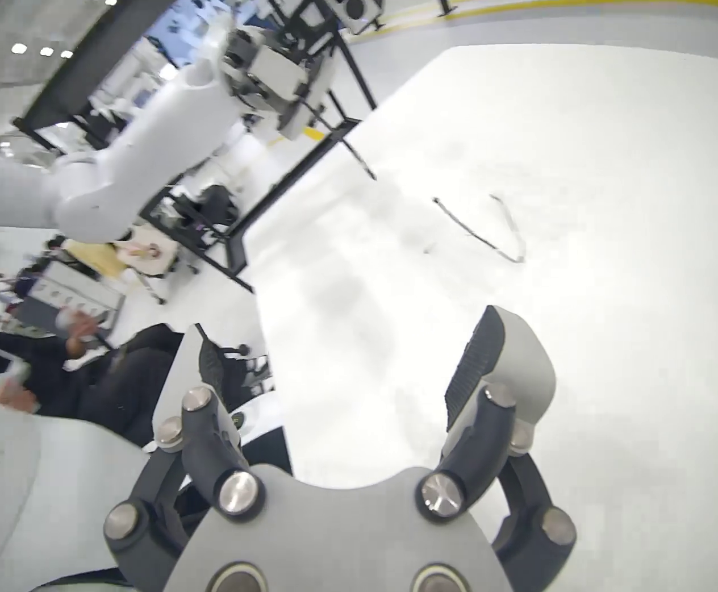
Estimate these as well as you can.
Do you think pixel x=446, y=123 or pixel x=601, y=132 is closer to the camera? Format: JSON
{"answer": "pixel x=601, y=132"}

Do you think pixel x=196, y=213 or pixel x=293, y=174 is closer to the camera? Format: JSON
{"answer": "pixel x=293, y=174"}

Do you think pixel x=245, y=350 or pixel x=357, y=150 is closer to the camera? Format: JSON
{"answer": "pixel x=357, y=150"}

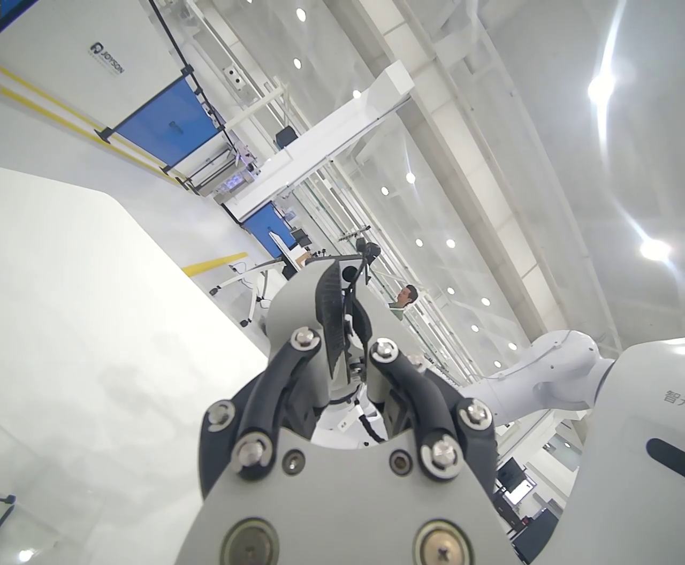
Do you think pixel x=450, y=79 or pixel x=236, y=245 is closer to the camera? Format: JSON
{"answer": "pixel x=450, y=79"}

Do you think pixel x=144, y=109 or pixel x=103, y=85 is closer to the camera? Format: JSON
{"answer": "pixel x=103, y=85"}

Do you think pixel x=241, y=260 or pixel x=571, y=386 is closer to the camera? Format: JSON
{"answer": "pixel x=571, y=386"}

